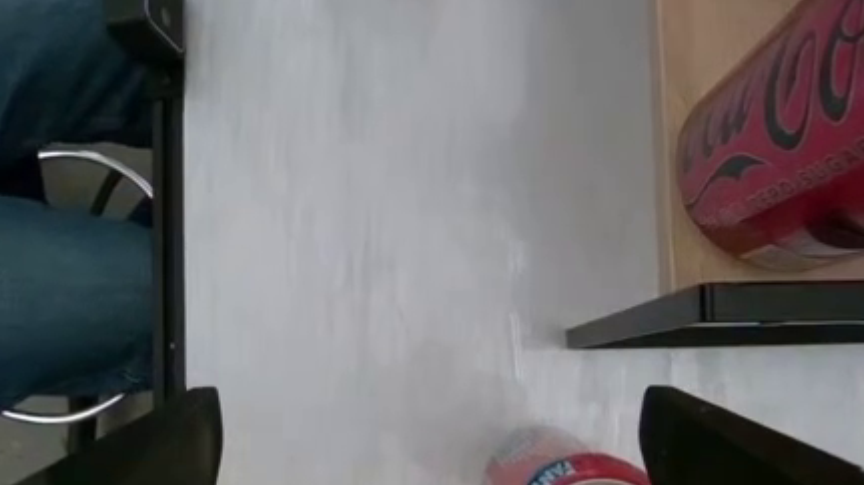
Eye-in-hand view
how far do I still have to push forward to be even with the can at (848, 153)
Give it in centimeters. 3.8 cm from the fingertips.
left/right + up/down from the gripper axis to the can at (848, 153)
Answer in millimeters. Go 86 mm right and 40 mm up.
